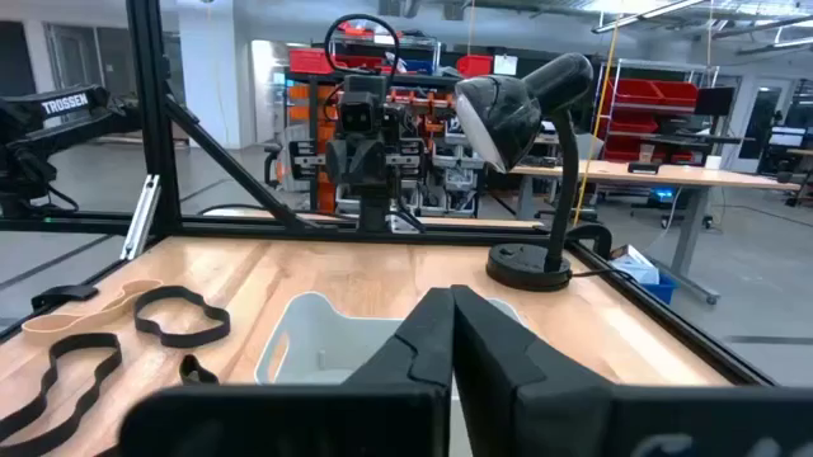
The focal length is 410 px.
Input: fingers -> the desk lamp at column 503, row 102: lateral, vertical, depth?
1) 10.1 cm to the left, 2.6 cm down, 41.5 cm forward
2) 10.1 cm to the left, 2.6 cm up, 41.5 cm forward
3) 10.1 cm to the right, 2.6 cm up, 41.5 cm forward
4) 10.1 cm to the right, 2.6 cm down, 41.5 cm forward
Output: 3)
